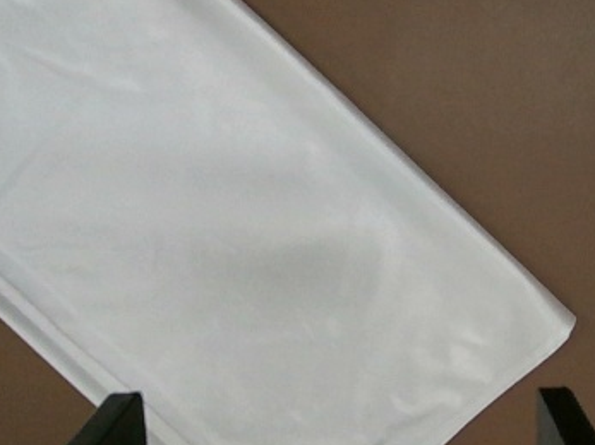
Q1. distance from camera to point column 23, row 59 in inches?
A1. 24.6

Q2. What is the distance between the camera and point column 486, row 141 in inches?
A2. 22.3

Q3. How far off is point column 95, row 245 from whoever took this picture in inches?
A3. 25.4

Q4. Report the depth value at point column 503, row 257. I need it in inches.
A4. 22.7

